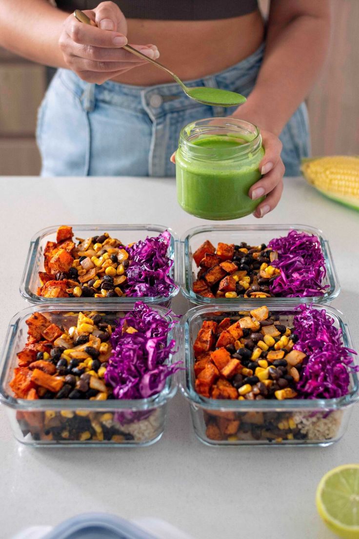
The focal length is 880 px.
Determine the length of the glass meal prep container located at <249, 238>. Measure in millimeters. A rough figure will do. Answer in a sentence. A ruler laid along the glass meal prep container located at <249, 238> would read about 161 mm.
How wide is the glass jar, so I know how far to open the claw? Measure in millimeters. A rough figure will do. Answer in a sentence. A grasp on the glass jar requires a jaw opening of about 80 mm.
